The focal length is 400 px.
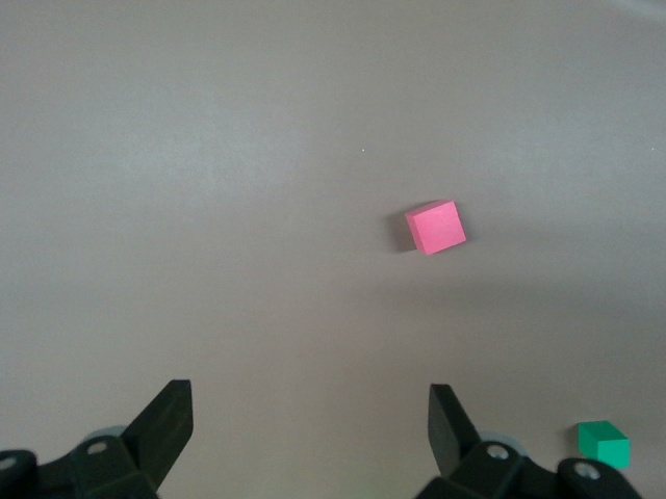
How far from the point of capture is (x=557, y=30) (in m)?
0.57

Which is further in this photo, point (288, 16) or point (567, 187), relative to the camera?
point (567, 187)

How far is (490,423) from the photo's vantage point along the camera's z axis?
2.195 feet

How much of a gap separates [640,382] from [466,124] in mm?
512

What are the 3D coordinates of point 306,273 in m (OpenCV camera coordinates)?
(-0.046, 0.031, 0.625)

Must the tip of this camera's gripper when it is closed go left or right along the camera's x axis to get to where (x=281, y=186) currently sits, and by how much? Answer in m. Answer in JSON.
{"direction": "left", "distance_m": 0.071}

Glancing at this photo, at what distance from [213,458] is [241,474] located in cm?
5.5

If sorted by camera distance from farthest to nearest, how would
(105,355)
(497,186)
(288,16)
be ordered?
(105,355)
(497,186)
(288,16)

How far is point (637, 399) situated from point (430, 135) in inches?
21.90

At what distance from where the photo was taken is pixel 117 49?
570 millimetres

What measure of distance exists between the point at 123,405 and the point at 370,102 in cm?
62.3

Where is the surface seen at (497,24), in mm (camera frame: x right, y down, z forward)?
(229, -326, 567)

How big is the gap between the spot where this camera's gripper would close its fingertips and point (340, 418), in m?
0.54

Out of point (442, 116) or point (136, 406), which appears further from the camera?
point (136, 406)

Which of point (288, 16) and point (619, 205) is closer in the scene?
point (288, 16)

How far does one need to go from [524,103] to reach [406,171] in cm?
19.7

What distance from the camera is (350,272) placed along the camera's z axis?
62.5 centimetres

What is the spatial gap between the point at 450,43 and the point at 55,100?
0.57 m

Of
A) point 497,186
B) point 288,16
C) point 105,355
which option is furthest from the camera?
point 105,355

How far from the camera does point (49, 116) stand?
0.58m

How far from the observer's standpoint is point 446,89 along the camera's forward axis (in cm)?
58.1

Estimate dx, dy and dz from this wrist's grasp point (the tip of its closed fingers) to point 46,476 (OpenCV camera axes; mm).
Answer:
(-63, -6, -63)

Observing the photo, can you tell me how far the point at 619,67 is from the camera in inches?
22.74

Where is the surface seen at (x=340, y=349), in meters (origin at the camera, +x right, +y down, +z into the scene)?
(0.007, 0.153, 0.646)

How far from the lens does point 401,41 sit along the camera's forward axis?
0.57 metres

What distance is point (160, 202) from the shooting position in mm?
605

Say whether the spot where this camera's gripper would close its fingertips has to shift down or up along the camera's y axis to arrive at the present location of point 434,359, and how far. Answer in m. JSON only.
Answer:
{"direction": "down", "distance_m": 0.108}
